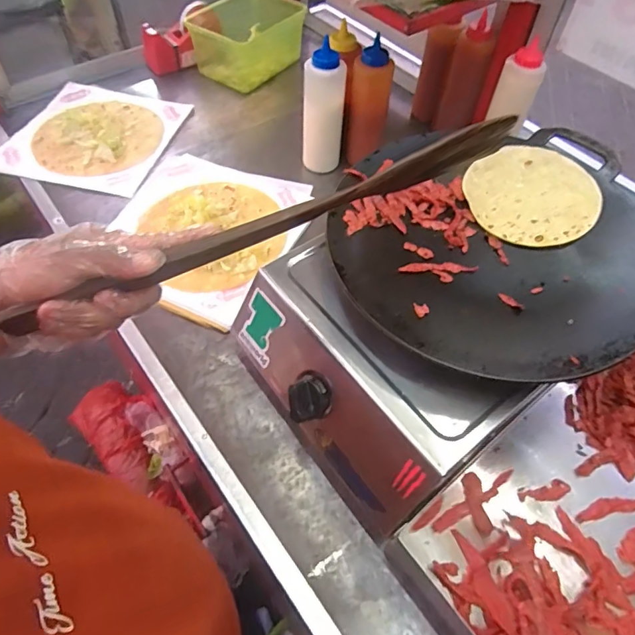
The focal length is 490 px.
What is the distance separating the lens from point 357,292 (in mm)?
461

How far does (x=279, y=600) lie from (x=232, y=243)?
119.0cm

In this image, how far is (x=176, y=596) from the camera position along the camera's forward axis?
1.158 feet

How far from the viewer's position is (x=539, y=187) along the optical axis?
549mm

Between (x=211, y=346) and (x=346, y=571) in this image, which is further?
(x=211, y=346)

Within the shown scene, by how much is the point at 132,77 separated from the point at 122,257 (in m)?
0.758

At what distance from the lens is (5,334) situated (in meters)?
0.379

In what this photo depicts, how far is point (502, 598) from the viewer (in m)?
0.422

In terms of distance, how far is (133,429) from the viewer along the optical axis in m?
1.019

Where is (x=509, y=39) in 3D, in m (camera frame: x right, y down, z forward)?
(0.293, -0.427, 0.704)

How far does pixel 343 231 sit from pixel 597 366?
0.868 feet

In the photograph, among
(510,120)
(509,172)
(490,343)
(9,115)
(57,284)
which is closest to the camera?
(57,284)

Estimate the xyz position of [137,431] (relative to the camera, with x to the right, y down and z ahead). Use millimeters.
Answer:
(-367, 227, 1020)

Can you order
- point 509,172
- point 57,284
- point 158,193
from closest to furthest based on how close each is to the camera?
point 57,284
point 509,172
point 158,193

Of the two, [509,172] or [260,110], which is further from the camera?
[260,110]

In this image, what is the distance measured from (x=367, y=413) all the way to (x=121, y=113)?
0.731m

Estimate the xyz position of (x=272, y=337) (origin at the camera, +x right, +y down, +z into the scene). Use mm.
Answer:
(-48, 19, 526)

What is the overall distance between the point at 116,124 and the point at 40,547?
75.6cm

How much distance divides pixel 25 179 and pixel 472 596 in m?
0.823

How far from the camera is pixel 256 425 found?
56.3 centimetres

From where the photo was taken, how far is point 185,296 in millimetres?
643

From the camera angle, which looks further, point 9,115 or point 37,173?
point 9,115

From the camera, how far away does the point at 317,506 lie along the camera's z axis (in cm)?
50.6
